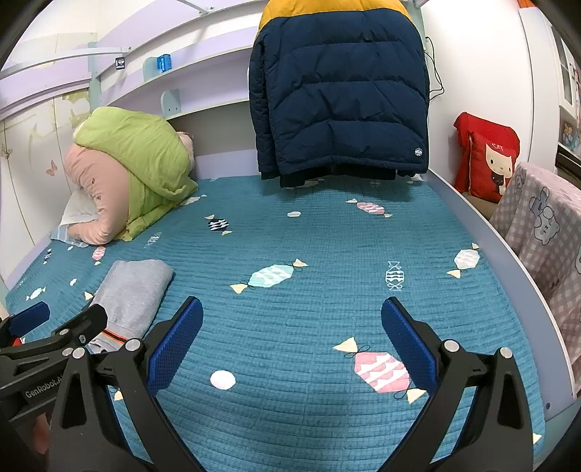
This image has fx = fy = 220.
distance camera to point 248,390 ... 28.5 cm
lens-to-point 319,106 distance ... 60.2 cm
depth to point 165,309 ... 43.2 cm
d(point 369,264, point 403,374) ... 27.3 cm
d(point 382,281, point 165,309) ... 48.9 cm
closer: point 405,154 or point 369,264 ... Point 369,264
depth to point 382,281 ... 44.8 cm
point 403,374 depth from viewpoint ... 27.1 cm
